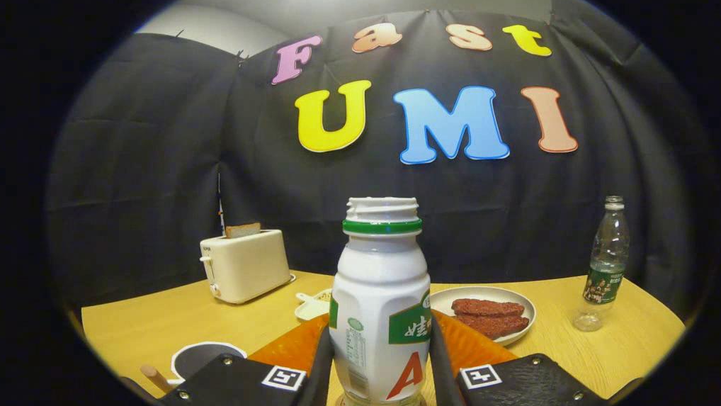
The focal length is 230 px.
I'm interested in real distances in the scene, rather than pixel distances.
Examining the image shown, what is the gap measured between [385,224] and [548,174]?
0.674 metres

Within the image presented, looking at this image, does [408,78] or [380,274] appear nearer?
[380,274]

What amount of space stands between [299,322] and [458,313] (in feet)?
0.902

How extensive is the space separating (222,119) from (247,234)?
95.1cm

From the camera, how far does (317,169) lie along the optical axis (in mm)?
808

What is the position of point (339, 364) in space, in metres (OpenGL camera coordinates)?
(-0.015, -0.105, -0.102)

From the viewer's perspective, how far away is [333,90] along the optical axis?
2.562 feet

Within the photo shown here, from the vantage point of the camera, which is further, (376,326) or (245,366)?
(376,326)

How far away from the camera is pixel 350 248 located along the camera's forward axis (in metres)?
0.106

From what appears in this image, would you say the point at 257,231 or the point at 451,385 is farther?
the point at 257,231

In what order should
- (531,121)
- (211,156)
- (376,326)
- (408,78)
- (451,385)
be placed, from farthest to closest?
(211,156), (408,78), (531,121), (376,326), (451,385)

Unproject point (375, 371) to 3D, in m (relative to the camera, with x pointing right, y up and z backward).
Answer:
(0.005, -0.097, -0.087)

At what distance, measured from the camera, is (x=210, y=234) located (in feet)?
3.156

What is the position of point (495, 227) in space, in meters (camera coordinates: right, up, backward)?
(0.380, -0.072, -0.575)

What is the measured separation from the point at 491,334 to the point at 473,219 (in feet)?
1.440

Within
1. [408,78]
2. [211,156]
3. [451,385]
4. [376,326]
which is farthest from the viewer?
[211,156]

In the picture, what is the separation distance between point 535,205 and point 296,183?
80.8 cm

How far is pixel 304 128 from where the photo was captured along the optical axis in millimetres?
833

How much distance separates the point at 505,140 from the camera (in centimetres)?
55.4

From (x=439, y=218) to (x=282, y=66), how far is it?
41.98 inches

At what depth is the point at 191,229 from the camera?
88.2cm

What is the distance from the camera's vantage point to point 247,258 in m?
0.483

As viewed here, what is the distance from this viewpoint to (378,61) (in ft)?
2.306
